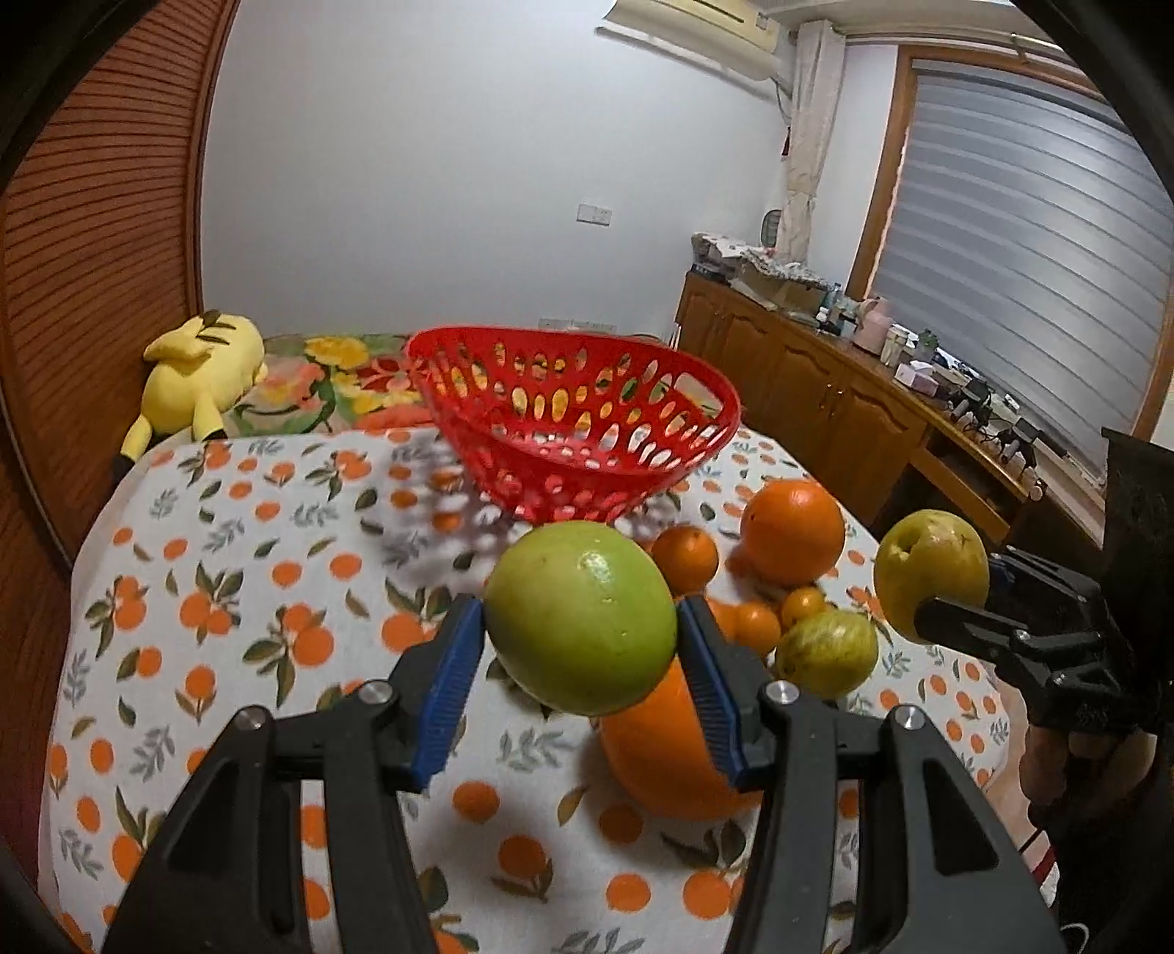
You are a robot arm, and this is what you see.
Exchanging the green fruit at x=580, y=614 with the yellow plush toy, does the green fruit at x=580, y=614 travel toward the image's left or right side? left
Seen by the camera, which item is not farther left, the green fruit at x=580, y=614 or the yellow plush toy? the green fruit
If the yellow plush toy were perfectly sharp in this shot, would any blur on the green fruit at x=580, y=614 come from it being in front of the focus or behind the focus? in front of the focus
